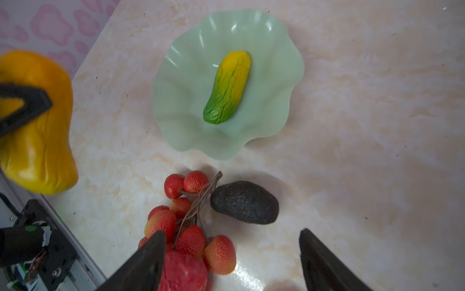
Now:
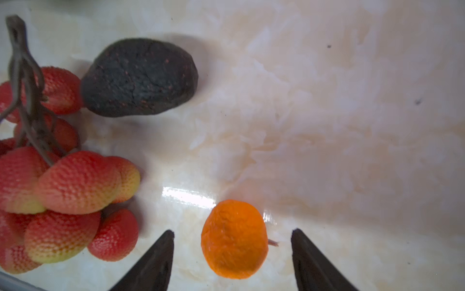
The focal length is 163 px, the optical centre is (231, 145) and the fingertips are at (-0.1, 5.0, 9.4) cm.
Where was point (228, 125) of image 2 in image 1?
[287, 242]
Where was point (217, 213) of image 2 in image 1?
out of view
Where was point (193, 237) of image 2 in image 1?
out of view
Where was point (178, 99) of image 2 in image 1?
[264, 223]
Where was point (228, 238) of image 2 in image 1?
out of view
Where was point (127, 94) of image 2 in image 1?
[241, 215]
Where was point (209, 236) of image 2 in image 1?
out of view
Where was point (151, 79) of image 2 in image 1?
[257, 214]
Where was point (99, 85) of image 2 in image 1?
[227, 204]
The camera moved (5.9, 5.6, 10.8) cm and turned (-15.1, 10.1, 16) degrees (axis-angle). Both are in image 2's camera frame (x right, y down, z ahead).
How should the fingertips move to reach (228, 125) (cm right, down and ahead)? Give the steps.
Same point in image 1: (287, 242)
Lens distortion: small, but non-square pixels can throw off triangulation
Estimated depth ~ 14.4 cm
Right of the camera ~ -0.3 cm
Down from the camera ~ -1.6 cm
Offset = (right, down, depth) - fingertips = (-0.3, -1.6, 14.4) - (-0.1, 5.0, 9.4) = (-0.2, -6.6, 5.0) cm
Would the fingertips close on that exact spot? no
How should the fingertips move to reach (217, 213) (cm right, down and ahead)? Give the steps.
Same point in image 1: out of view, so can't triangulate
Estimated depth ~ 12.1 cm
Right of the camera ~ -1.0 cm
Down from the camera ~ 4.7 cm
Offset = (right, down, depth) - fingertips = (-1.0, 4.7, 12.1) - (-0.1, 5.0, 9.4) = (-0.9, -0.3, 2.7) cm
Would the fingertips close on that exact spot? no
